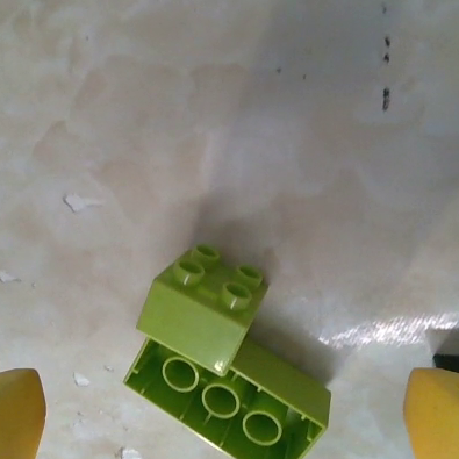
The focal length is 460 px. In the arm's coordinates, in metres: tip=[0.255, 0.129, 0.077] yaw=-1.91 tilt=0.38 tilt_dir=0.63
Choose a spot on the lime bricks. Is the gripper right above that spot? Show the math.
Lime bricks: at (229, 388)
Spot straight below the gripper: (286, 275)
Offset right in the image ≈ -0.013 m
Offset up in the image ≈ -0.032 m
Image right, in the arm's axes = (cos(yaw), sin(yaw)) = (cos(-1.91), sin(-1.91)) = (-0.333, -0.943)
Image up, in the arm's axes = (-sin(yaw), cos(yaw)) = (0.943, -0.333)
Move = offset right × image right + offset up × image up = -0.013 × (-0.333, -0.943) + (-0.032) × (0.943, -0.333) = (-0.026, 0.023) m
New position = tip + move = (0.255, 0.129) + (-0.026, 0.023) = (0.229, 0.152) m
Length of the move = √((-0.026)² + 0.023²) = 0.035 m
Lined up (within 0.02 m)? 0.035 ≥ 0.02, so no
